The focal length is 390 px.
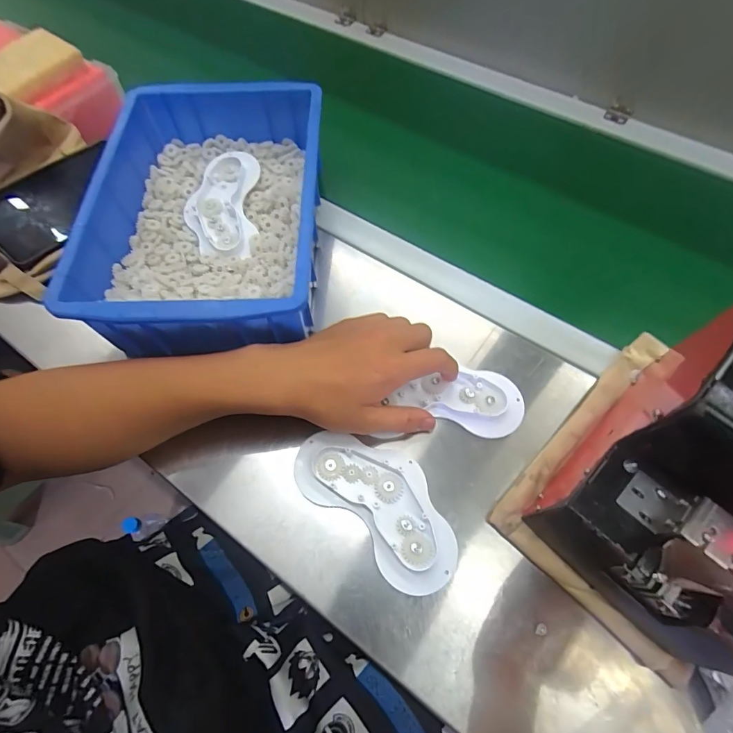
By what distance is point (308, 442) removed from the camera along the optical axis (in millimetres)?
334

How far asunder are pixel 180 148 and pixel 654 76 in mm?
764

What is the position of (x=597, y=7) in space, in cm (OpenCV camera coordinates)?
(32.1, -49.9, 57.2)

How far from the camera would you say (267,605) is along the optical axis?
1.238 ft

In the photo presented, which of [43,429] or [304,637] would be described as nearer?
[43,429]

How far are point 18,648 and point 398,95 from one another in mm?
818

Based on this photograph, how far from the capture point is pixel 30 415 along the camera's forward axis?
0.290 meters

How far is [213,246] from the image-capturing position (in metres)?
0.407

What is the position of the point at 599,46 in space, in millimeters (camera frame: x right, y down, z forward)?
(356, -489, 627)

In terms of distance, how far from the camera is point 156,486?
111.2 cm

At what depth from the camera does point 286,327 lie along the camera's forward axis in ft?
1.111

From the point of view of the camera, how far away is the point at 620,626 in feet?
0.875

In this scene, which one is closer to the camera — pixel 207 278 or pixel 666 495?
pixel 666 495

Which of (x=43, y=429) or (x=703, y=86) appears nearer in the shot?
(x=43, y=429)

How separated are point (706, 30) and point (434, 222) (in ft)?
1.673

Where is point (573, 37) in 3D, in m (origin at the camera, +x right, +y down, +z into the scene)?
(0.309, -0.492, 0.614)

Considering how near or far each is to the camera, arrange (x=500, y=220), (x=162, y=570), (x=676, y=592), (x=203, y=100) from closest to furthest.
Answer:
(x=676, y=592)
(x=162, y=570)
(x=203, y=100)
(x=500, y=220)

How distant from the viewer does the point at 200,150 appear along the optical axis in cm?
46.8

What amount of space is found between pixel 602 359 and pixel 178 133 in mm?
535

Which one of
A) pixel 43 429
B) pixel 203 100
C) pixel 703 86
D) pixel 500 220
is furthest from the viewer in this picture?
pixel 703 86

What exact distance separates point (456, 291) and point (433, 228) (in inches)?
9.31

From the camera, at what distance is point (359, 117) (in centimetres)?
55.6

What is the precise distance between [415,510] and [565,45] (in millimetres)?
733
